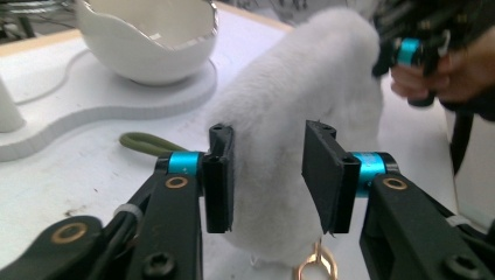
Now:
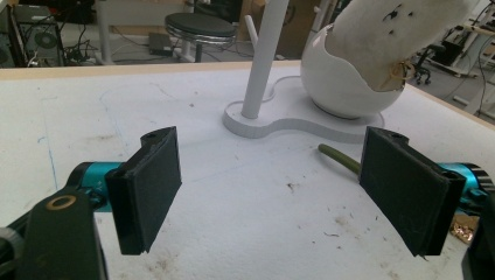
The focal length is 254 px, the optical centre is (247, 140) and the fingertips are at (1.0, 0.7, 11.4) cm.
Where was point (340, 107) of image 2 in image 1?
[153, 76]
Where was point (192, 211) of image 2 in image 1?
out of view
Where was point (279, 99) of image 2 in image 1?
[72, 86]
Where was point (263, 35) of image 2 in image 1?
out of view
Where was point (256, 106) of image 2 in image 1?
[10, 114]
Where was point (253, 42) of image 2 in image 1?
out of view
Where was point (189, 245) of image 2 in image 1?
out of view
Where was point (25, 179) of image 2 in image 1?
out of view
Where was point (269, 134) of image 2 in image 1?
[51, 143]
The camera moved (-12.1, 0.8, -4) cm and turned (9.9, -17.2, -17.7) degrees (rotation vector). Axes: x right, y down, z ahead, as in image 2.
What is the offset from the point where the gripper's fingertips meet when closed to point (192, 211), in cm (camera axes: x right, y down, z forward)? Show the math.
Same point in image 1: out of view, so can't triangulate
Depth ≈ 18.9 cm
Right of the camera = (x - centre x) × depth / focal length = (192 - 247) × 18.9 / 254 = -4.1 cm
Down from the camera = (y - centre y) × depth / focal length = (211 - 140) × 18.9 / 254 = 5.3 cm
From the fingertips = (right, down, depth) - fingertips = (-4.1, 5.3, 18.9) - (1.0, 0.7, 11.4) = (-5.1, 4.6, 7.5) cm
Would the fingertips close on that exact spot? no
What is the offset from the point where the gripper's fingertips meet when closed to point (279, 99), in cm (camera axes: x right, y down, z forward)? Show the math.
Same point in image 1: (72, 86)
Lens distortion: small
Without the rotation = (72, 86) rotated by (-9.9, 17.2, 17.7) degrees = (184, 102)
Disparity in x = 184 - 279 = -95 px
Pixels from centre = 184 - 247 = -63 px
Depth = (focal length × move right - pixels from centre × move ahead) / disparity = (254 × (-12.1) - (-63) × (-4)) / (-95) = (-3073.4 - 252) / (-95) = -3325.4 / (-95) = 35.0 cm
Right of the camera = (x - centre x) × depth / focal length = (279 - 247) × 35.0 / 254 = 4.4 cm
Down from the camera = (y - centre y) × depth / focal length = (99 - 140) × 35.0 / 254 = -5.6 cm
From the fingertips = (right, down, depth) - fingertips = (4.4, -5.6, 35.0) - (1.0, 0.7, 11.4) = (3.4, -6.3, 23.6) cm
Would the fingertips close on that exact spot? no
